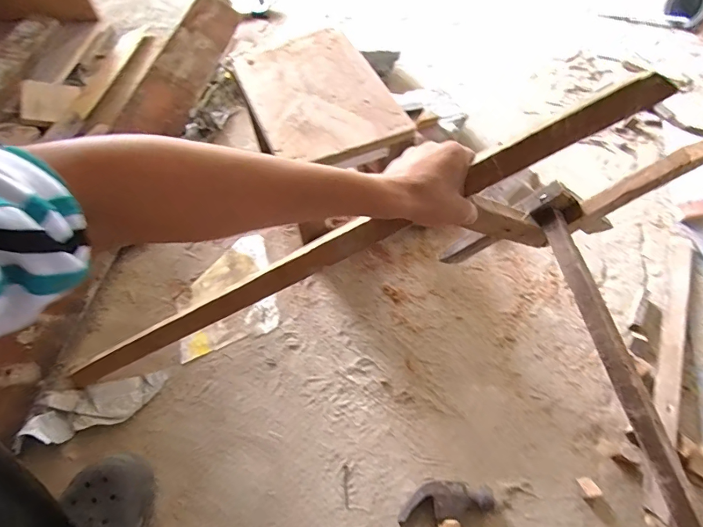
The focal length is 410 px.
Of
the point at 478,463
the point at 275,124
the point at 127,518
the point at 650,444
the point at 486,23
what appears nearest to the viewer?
the point at 650,444

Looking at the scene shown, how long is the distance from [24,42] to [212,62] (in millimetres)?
428

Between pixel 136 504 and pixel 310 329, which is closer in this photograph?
pixel 136 504

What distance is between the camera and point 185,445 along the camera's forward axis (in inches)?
24.20

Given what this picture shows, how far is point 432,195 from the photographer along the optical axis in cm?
36.7

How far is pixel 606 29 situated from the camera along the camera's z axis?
3.922 ft

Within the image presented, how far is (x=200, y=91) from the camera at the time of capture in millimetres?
1016

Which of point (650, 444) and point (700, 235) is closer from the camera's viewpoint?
point (650, 444)

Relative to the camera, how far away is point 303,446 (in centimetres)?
60.7

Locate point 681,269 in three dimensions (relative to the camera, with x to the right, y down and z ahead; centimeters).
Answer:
(60.0, 1.0, 74.1)

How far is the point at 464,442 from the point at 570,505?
0.509 feet

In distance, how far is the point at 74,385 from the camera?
0.66 metres

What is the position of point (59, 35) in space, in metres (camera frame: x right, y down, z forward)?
(-0.757, -0.591, 1.056)

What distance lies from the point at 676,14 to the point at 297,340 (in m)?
1.43

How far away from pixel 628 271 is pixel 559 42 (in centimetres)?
76.8

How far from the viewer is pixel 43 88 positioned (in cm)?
99.3

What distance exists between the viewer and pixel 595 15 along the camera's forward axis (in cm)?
123.6

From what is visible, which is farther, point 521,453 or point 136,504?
point 521,453

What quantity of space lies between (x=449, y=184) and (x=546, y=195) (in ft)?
0.65

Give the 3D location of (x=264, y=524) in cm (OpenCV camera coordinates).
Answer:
(-11.9, 35.6, 55.6)

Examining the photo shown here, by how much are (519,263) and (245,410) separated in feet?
1.81

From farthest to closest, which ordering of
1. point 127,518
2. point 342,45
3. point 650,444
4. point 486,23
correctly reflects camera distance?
point 486,23, point 342,45, point 127,518, point 650,444

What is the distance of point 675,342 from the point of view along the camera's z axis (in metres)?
0.65
